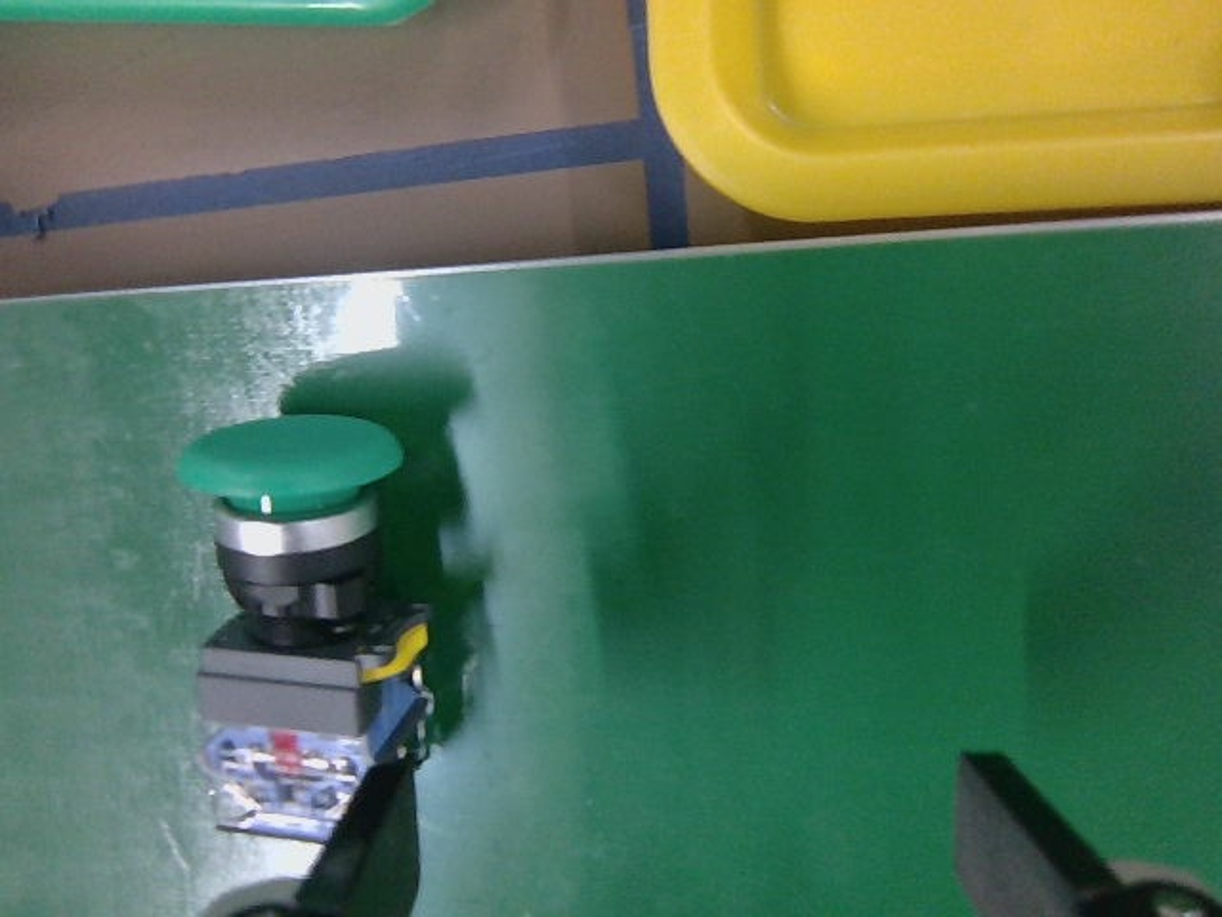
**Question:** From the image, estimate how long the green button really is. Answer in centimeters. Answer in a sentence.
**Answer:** The estimated length of the green button is 3.9cm.

